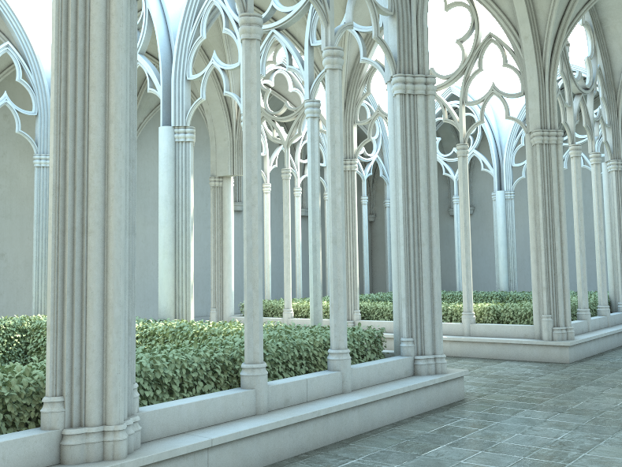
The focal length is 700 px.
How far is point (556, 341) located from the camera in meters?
11.8

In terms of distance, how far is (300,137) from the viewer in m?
20.3

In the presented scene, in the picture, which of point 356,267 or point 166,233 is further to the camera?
point 356,267

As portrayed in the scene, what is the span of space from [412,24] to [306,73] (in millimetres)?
1824

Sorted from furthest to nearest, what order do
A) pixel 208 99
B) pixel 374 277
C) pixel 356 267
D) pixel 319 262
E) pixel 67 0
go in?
pixel 374 277
pixel 208 99
pixel 356 267
pixel 319 262
pixel 67 0

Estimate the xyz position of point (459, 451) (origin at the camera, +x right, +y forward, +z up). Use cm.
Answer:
(133, 623, -194)

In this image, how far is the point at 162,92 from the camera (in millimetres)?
11816

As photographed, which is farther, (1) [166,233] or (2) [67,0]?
(1) [166,233]

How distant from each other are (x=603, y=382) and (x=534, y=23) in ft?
20.8

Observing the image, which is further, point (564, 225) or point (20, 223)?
point (20, 223)

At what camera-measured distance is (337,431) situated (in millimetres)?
6750

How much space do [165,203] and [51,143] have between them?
255 inches

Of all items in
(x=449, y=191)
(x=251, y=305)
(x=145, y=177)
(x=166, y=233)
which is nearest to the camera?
(x=251, y=305)

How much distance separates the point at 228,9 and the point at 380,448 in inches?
291

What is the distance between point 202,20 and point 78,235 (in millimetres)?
7285

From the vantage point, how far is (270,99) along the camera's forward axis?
23272 mm

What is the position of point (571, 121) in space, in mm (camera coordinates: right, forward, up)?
(5257, 13784, 2246)

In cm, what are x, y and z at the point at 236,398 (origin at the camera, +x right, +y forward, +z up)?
(-65, 617, -143)

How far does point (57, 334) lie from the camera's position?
16.3 ft

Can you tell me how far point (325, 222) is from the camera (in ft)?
69.3

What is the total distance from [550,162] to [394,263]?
4.92 m

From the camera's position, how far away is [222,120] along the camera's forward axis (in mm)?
17374

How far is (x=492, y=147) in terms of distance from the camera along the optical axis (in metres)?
22.0
